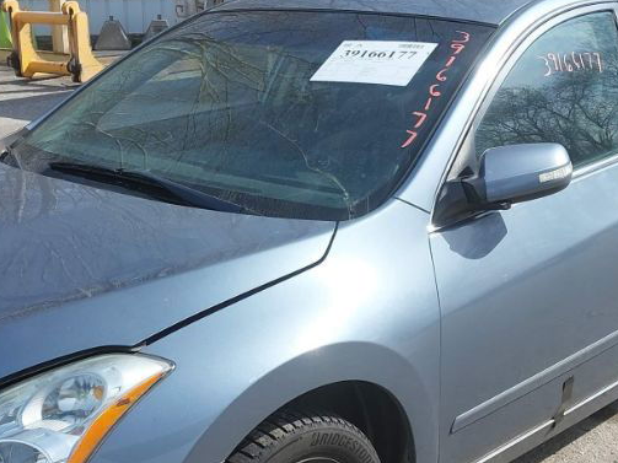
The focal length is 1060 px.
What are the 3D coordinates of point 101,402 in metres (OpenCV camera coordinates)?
(-0.42, 0.34, 2.10)

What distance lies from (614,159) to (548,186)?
2.36 ft

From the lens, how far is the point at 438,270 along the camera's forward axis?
2793 mm

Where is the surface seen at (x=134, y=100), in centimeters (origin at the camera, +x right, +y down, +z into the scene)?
(-60, -45, 364)

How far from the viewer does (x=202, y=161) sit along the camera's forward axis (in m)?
3.11

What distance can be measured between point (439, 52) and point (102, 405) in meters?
1.65

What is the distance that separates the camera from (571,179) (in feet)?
10.7

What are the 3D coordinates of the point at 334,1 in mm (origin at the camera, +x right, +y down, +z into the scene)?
(83, -779, 3696)

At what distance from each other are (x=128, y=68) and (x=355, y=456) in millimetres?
1910

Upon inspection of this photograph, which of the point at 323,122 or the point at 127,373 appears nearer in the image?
the point at 127,373

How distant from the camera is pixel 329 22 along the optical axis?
3.55 meters

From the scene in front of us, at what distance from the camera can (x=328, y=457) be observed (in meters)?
2.52

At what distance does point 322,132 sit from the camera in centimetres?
309

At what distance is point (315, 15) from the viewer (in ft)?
11.9

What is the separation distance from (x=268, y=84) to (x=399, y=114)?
1.66 feet

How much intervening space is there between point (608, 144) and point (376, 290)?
4.30ft

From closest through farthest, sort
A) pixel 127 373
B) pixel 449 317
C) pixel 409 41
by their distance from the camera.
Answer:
pixel 127 373
pixel 449 317
pixel 409 41

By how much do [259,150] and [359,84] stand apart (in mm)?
374

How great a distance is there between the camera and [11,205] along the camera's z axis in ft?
9.57

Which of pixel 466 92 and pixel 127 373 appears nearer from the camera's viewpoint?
pixel 127 373

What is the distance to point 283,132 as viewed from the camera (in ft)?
10.3

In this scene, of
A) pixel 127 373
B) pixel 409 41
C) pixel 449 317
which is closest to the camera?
pixel 127 373
